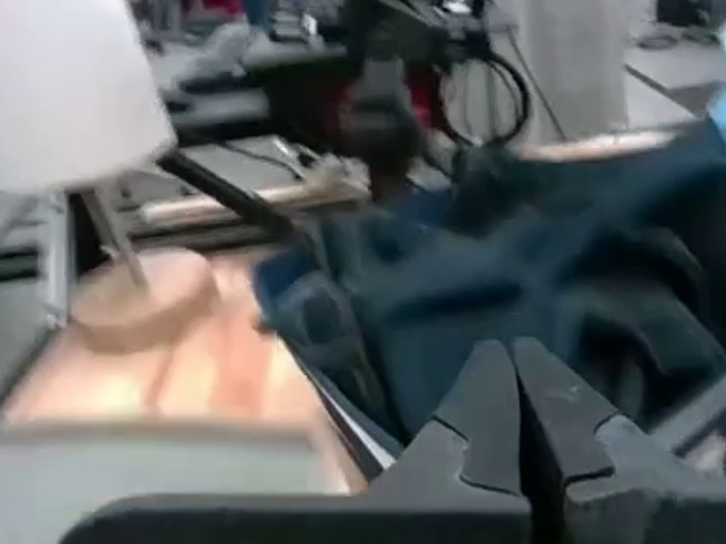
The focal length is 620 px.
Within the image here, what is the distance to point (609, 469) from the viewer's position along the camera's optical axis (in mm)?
60

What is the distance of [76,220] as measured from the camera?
681mm

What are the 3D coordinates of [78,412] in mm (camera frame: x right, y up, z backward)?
(-234, -116, -541)

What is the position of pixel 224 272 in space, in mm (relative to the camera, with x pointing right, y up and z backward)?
(-151, 0, -706)

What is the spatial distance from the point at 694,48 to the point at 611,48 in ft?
7.029

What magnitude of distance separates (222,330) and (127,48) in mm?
260

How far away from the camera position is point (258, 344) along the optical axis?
22.73 inches

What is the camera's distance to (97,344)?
606mm

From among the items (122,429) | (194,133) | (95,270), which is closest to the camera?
(122,429)

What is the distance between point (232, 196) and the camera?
701 mm

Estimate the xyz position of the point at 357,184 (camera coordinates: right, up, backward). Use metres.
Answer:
(-0.005, 0.115, -0.812)

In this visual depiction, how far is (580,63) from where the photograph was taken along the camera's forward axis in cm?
222.1

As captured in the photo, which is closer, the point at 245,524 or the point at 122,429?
the point at 245,524

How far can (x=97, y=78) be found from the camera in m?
0.505

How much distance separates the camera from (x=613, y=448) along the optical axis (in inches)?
2.53

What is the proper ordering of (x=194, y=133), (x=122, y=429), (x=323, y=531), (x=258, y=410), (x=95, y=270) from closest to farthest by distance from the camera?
1. (x=323, y=531)
2. (x=122, y=429)
3. (x=258, y=410)
4. (x=95, y=270)
5. (x=194, y=133)

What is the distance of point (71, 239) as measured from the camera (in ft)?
2.239

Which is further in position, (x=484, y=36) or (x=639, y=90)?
(x=639, y=90)

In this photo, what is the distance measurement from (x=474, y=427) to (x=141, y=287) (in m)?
0.617

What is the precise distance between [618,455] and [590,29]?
243.9 cm

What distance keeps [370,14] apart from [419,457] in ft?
1.451

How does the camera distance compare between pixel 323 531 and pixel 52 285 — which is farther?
pixel 52 285

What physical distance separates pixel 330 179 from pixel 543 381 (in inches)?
29.96
